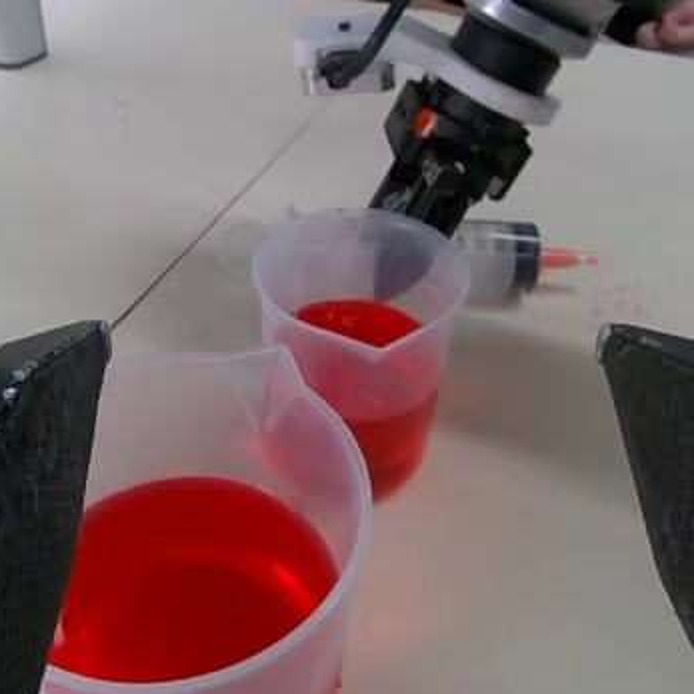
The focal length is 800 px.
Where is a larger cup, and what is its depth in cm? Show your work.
Position in the image: (329, 257)
Opposite edges: (305, 216), (435, 399)
Apparent span = √((435 - 305)² + (399 - 216)²) = 224 px
Real span ≈ 8.7 cm
Depth = focal length × real span / apparent span = 800 × 8.7 / 224 = 31.1 cm
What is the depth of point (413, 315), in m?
0.314
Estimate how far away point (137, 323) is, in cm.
39.2
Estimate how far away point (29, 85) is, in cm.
60.2
